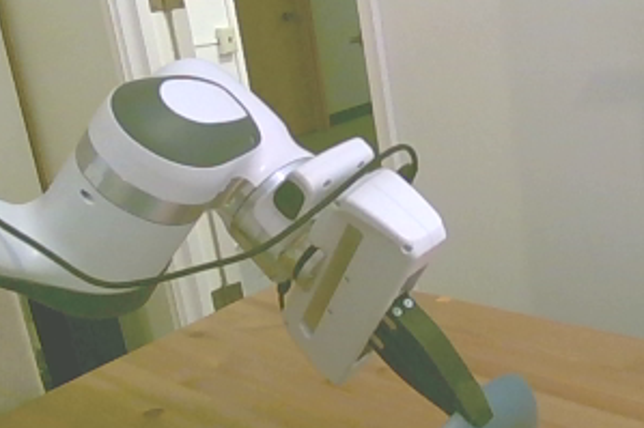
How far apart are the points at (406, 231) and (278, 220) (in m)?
0.103
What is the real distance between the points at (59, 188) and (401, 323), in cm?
24.6
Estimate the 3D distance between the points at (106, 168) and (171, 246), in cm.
7.4
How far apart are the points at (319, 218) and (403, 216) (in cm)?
6.3
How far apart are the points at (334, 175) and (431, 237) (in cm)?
7.8
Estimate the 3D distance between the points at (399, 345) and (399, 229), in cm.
10.5
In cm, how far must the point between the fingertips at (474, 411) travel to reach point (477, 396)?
1.2
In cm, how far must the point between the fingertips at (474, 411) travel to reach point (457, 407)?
1.5
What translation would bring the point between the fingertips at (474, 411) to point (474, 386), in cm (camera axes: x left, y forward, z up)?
0.0, 0.0, 1.8
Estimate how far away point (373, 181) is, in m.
0.558
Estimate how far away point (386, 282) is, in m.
0.565
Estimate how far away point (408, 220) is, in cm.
54.2
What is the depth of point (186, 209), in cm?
55.8
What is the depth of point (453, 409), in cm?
58.5
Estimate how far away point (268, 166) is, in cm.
60.6
